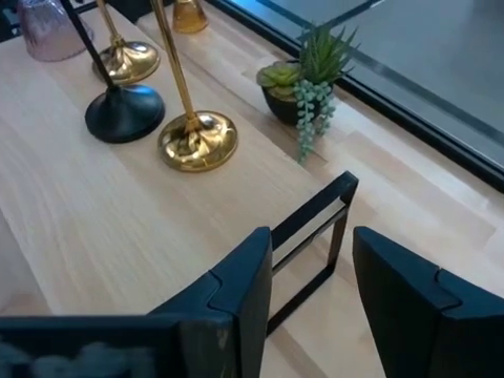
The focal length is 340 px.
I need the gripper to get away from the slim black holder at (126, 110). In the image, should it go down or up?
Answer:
Down.
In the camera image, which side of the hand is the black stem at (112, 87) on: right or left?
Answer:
Left.
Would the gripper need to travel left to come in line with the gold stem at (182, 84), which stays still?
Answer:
Yes.
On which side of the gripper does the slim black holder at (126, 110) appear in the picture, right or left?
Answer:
Left.
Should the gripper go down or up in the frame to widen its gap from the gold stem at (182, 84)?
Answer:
Down.
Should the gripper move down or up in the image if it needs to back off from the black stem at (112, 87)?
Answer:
Down.
